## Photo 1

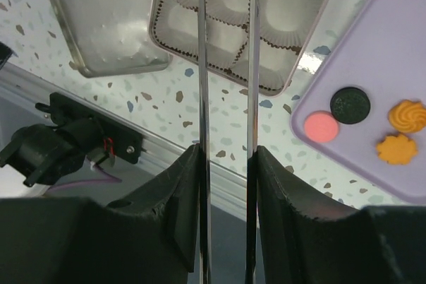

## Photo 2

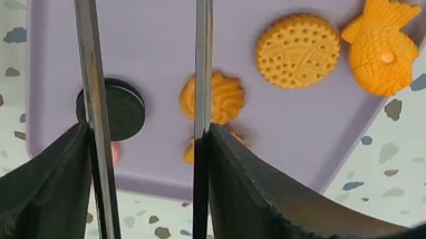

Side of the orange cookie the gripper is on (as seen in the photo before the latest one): left
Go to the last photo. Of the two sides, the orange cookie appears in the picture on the right.
